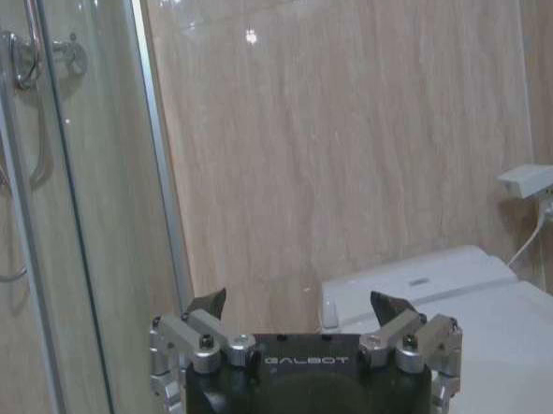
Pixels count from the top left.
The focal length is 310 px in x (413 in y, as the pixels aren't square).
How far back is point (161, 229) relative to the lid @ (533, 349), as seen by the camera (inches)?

15.4 inches more distance.

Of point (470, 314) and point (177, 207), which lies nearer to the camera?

point (470, 314)

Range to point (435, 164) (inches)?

It's about 33.1 inches away.

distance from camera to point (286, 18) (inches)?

32.9 inches or so.

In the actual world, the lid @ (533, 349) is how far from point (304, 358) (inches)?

~19.4 inches

